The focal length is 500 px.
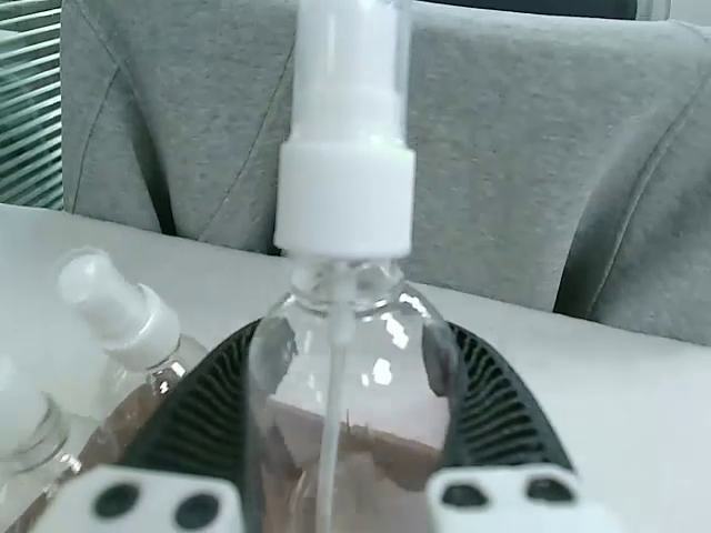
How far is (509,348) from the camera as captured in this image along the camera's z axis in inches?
13.91

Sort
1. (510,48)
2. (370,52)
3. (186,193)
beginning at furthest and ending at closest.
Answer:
(186,193) > (510,48) > (370,52)

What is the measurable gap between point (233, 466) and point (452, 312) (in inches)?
12.02

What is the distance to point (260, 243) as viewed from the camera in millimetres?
425

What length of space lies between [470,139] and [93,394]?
0.28 m

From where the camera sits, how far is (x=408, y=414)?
0.10 m

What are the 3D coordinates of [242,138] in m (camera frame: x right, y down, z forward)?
(-0.092, -0.096, 0.374)

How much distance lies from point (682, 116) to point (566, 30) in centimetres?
8.9

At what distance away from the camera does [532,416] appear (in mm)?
92

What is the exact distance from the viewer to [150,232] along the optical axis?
43.4 centimetres

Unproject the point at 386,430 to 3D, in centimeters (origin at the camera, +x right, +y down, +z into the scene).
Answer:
(0.4, 3.2, 9.7)

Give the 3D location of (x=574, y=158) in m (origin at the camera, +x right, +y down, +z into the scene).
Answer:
(0.134, -0.069, 0.321)

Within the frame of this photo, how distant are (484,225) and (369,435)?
0.29 meters

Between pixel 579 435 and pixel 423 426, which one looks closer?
pixel 423 426

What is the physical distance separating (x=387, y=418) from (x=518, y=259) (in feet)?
1.00

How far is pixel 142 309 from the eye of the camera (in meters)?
0.16

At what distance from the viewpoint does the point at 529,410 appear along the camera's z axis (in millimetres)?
94

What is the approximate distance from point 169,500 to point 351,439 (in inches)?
1.42

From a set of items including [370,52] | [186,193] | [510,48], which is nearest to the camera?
[370,52]

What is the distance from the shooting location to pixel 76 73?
37.1 centimetres

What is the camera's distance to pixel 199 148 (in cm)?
39.4
